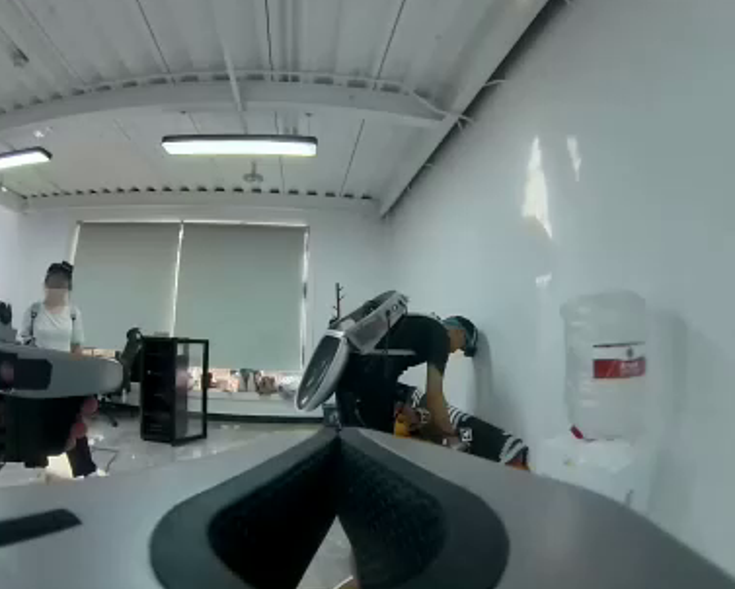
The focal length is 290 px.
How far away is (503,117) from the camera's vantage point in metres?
1.557

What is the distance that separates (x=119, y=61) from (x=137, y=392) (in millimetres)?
3314

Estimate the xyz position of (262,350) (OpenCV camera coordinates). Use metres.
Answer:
(-1.297, 0.694, 3.457)

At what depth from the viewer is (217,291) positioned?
11.191ft

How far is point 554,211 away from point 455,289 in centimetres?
102.0

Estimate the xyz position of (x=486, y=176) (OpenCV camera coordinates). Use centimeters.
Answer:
(78.5, -76.6, 178.1)

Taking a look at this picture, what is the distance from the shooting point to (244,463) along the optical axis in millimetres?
79

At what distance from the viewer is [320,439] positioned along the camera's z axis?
3.92 inches

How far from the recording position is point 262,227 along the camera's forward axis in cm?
362.1

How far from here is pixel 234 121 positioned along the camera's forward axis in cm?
209.6

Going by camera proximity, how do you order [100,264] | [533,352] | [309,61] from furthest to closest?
[100,264], [309,61], [533,352]

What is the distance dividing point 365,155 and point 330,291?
1.653 m

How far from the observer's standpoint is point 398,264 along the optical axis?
3426 millimetres

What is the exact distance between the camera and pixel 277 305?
3557 millimetres

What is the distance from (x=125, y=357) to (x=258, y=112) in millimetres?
3109

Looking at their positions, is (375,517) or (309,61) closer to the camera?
(375,517)

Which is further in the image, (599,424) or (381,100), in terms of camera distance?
(381,100)

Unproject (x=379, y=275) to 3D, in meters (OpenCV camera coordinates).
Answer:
(0.149, -0.235, 3.691)

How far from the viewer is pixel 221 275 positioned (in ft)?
11.296

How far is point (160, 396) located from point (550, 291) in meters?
3.221

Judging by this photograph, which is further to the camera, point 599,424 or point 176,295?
point 176,295

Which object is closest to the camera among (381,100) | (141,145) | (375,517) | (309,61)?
(375,517)

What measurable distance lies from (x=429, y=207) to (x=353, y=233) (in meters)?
1.321
